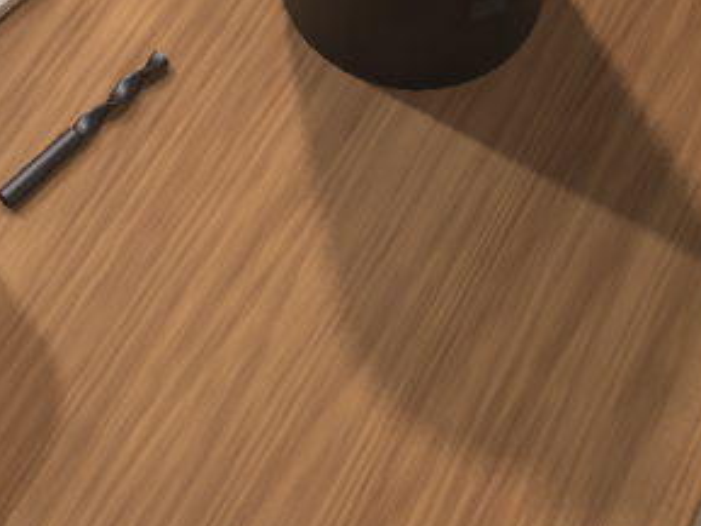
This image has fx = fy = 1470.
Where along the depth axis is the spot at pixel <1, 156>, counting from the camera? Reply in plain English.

It's roughly 0.445 m from the lens.

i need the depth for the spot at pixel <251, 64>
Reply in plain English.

It's about 0.462 m away.

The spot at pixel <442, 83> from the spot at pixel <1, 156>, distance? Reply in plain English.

I'd say 0.137 m.

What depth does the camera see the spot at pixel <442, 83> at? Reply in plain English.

The depth is 0.459 m.

